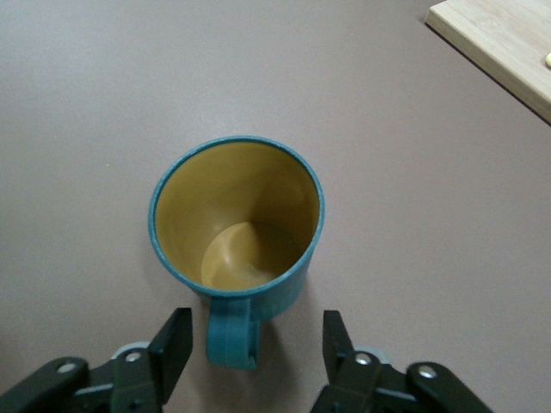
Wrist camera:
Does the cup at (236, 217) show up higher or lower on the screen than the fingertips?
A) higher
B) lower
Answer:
A
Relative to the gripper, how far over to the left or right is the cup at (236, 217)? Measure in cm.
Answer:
Left by 2.0 cm.
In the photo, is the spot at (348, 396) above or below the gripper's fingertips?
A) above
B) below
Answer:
B
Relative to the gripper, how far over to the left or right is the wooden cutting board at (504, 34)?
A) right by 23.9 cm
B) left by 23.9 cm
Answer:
A
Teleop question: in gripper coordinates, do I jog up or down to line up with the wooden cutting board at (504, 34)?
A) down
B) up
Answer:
B
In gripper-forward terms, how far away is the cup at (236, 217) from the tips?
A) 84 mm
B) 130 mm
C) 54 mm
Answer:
A
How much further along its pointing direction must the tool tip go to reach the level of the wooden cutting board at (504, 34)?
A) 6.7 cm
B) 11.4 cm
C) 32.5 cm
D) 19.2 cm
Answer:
D
